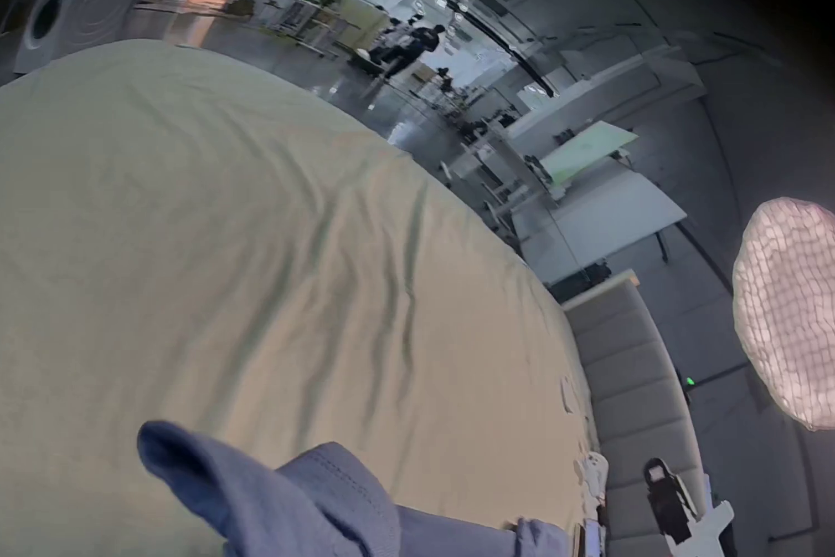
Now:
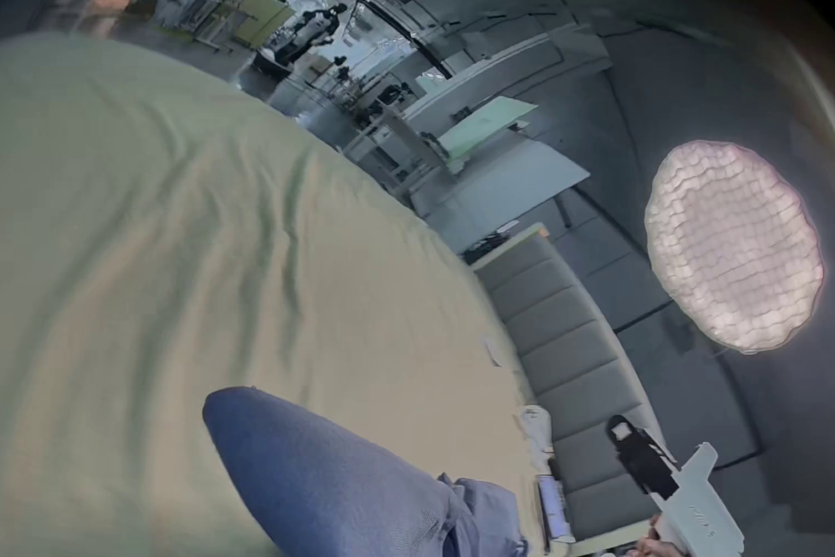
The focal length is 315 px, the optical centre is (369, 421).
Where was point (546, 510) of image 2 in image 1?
[586, 552]
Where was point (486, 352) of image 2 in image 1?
[561, 398]
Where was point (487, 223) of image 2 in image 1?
[586, 254]
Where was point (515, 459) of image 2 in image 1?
[565, 501]
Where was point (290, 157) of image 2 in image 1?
[407, 203]
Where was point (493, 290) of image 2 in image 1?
[579, 334]
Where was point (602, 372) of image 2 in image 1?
[665, 430]
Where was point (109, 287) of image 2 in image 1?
[282, 344]
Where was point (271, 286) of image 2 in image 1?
[393, 347]
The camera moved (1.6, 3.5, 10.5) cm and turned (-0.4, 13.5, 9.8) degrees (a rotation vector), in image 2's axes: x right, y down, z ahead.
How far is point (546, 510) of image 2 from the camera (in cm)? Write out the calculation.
In image 1: (586, 552)
Lens distortion: too large to triangulate
Estimated depth ≈ 63.5 cm
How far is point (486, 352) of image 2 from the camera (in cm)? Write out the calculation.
In image 1: (561, 398)
Lens distortion: too large to triangulate
Estimated depth ≈ 75.2 cm
